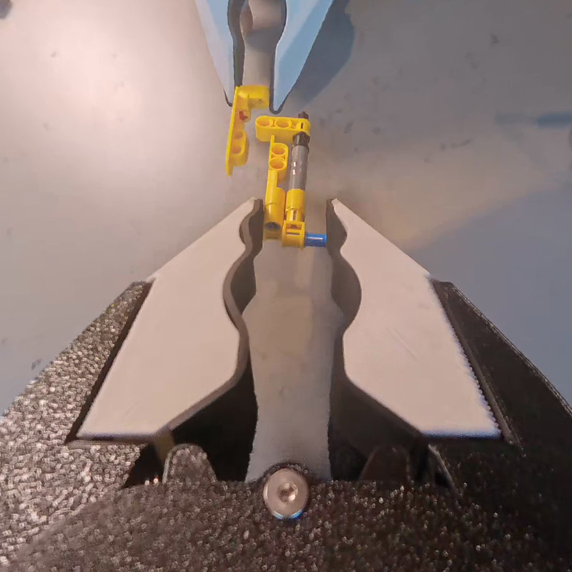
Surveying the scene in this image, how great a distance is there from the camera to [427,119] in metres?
0.186

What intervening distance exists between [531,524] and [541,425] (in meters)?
0.017

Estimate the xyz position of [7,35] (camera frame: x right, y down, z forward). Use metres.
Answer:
(-0.175, -0.160, 0.237)

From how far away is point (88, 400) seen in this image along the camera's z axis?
71 millimetres

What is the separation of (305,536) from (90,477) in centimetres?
3.3

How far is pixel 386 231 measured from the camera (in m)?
0.174

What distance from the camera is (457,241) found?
0.552ft

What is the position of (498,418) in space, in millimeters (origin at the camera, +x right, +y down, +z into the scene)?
(36, 22, 67)

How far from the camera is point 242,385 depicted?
0.074 meters

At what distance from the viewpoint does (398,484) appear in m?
0.059

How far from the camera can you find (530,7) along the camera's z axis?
19.5cm

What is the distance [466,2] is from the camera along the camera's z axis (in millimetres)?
201

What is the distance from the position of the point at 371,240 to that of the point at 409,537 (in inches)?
2.92

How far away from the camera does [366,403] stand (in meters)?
0.071

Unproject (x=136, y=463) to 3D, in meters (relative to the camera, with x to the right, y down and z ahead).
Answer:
(-0.022, 0.026, 0.063)
